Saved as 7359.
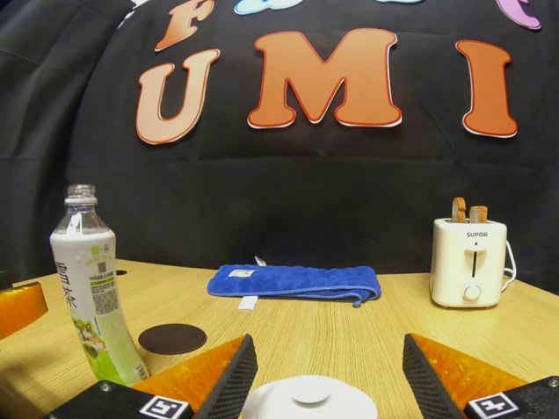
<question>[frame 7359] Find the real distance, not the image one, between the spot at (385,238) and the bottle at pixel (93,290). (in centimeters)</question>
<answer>Straight line: 60.3 cm.</answer>
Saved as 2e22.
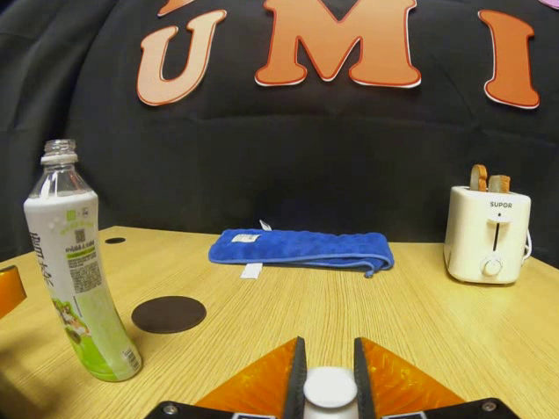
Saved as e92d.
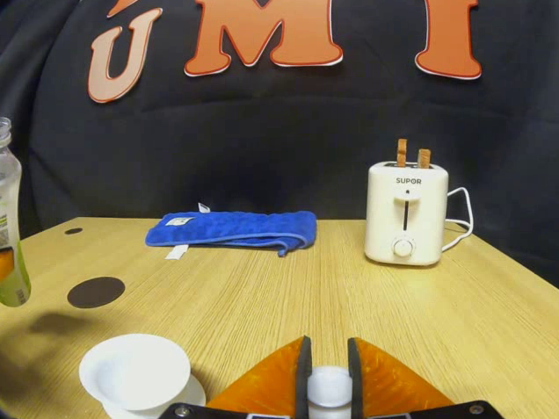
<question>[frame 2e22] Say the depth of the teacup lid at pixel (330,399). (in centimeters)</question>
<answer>Roughly 8.2 cm from the viewpoint.</answer>
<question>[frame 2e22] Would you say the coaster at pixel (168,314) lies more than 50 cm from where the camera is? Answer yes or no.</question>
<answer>No</answer>
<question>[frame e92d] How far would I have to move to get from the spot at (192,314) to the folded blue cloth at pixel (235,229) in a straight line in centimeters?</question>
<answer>My estimate is 25.3 cm.</answer>
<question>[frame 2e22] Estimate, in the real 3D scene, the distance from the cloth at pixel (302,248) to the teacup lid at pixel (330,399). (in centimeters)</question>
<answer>roughly 42.8 cm</answer>
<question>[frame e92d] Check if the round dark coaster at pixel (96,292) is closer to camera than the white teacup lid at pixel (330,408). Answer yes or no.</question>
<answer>No</answer>
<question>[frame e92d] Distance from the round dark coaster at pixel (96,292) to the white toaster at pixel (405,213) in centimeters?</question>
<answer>Looks like 48.8 cm.</answer>
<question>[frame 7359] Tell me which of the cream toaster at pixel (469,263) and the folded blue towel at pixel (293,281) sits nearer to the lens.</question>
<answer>The cream toaster, by the look of it.</answer>
